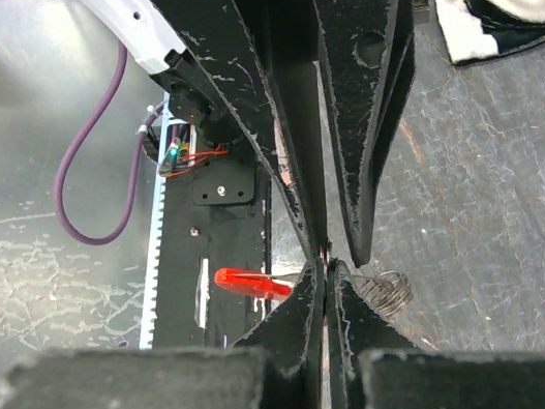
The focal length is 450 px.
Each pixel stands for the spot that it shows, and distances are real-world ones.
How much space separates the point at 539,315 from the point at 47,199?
544 millimetres

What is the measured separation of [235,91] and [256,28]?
1.8 centimetres

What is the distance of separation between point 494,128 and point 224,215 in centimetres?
31.2

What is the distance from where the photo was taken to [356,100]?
119 mm

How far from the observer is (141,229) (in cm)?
51.2

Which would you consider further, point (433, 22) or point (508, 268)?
point (433, 22)

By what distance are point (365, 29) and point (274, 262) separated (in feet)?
1.239

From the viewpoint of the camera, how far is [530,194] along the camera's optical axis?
0.436 m

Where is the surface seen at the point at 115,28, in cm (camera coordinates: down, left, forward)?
(-14.3, 12.6, 38.9)

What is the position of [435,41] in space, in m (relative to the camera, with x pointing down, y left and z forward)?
(-0.198, -0.199, 0.527)

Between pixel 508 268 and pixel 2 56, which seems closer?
pixel 508 268

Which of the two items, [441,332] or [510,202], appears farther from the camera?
[510,202]

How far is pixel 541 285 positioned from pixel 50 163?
0.562m

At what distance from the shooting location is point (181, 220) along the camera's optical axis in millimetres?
502

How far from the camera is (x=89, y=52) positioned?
62.2 cm

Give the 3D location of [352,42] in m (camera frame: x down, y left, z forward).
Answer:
(-0.039, -0.020, 0.108)

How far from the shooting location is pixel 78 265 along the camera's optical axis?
51.0cm

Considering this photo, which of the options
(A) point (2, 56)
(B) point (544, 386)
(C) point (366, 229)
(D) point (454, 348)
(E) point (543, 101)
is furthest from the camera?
(A) point (2, 56)

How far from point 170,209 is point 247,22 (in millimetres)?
415

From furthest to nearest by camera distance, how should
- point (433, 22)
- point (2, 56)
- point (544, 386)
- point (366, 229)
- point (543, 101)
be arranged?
1. point (2, 56)
2. point (433, 22)
3. point (543, 101)
4. point (366, 229)
5. point (544, 386)

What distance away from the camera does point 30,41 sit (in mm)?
649

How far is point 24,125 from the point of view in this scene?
597 millimetres

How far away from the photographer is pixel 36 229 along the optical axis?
0.537 m
